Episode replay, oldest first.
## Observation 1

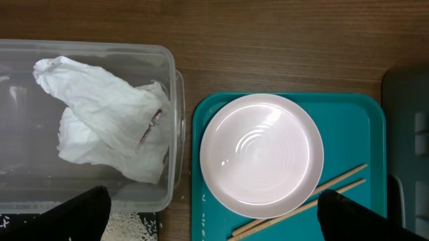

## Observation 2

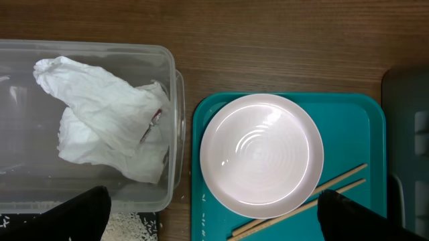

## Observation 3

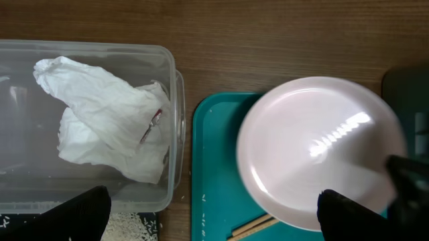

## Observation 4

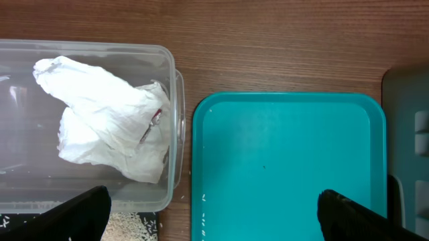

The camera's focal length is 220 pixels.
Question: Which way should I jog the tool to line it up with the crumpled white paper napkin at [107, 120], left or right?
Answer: Left, no doubt.

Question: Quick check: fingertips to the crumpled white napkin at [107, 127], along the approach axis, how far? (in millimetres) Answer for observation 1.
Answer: Estimated 186 mm.

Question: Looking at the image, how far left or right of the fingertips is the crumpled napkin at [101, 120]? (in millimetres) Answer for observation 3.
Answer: Best guess: 152 mm to the left.

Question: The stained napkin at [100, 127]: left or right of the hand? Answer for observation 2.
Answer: Hmm, left.

